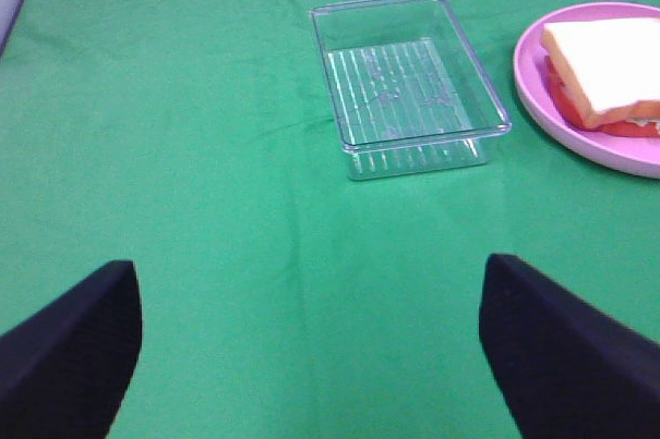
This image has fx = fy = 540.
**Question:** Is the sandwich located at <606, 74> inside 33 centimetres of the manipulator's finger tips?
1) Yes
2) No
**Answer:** 2

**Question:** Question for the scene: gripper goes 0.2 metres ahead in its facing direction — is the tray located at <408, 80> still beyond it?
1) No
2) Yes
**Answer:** 2

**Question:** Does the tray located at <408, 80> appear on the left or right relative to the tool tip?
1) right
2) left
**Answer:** 1

